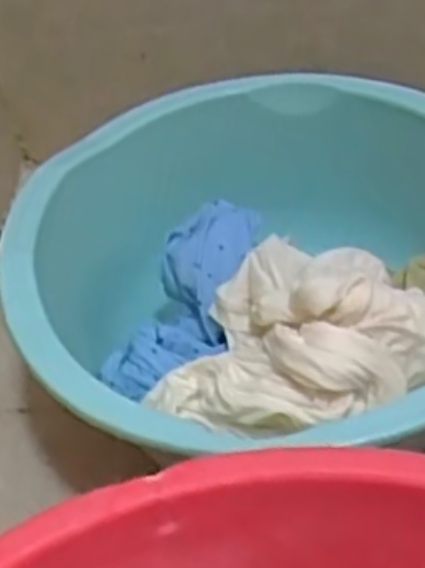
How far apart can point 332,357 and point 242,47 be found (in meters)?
0.431

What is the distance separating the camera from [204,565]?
1.598ft

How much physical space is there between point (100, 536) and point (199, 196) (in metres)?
0.375

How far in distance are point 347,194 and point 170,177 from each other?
5.73 inches

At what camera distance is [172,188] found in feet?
2.473

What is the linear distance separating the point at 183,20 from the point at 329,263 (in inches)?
13.50

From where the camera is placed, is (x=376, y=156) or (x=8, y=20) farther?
(x=8, y=20)

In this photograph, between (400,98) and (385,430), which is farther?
(400,98)

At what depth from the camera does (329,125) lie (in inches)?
28.59

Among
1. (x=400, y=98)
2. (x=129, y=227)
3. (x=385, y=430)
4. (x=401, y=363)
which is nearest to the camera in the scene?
(x=385, y=430)

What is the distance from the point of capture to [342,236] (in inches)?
29.32

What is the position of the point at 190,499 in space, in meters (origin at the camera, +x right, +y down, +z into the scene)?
(-0.011, 0.104, 0.440)

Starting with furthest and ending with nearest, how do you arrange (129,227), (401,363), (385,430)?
(129,227) → (401,363) → (385,430)

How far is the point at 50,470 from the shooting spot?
70.5 centimetres

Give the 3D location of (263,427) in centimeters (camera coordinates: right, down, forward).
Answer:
(3.1, 8.6, 54.3)

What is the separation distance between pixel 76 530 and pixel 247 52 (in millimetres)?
560

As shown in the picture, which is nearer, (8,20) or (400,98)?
(400,98)

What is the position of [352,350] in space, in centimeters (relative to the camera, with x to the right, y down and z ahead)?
(8.3, 3.9, 53.1)

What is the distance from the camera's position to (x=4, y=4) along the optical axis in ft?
2.667

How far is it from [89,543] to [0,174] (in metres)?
0.510

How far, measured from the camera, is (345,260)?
0.588m

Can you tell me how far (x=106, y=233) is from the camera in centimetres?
77.4

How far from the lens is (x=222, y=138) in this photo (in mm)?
733
